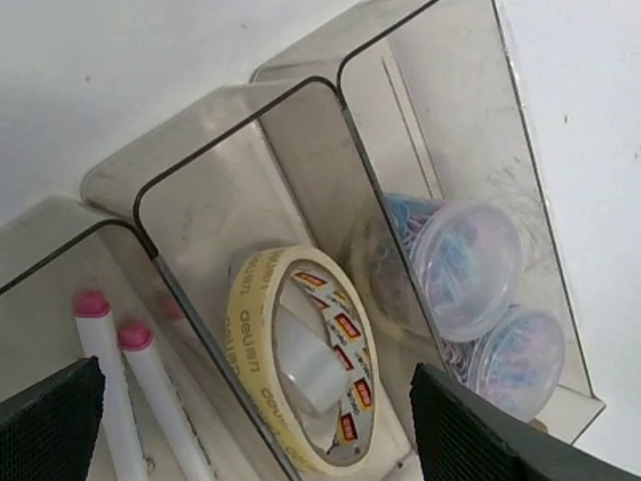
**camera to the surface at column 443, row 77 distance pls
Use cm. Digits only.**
29.9

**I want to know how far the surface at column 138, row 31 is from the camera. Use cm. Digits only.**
22.5

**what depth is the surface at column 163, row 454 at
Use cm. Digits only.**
25.5

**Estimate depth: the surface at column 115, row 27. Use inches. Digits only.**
8.7

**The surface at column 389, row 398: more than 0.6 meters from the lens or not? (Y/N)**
N

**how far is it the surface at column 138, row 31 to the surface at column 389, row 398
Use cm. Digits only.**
21.5

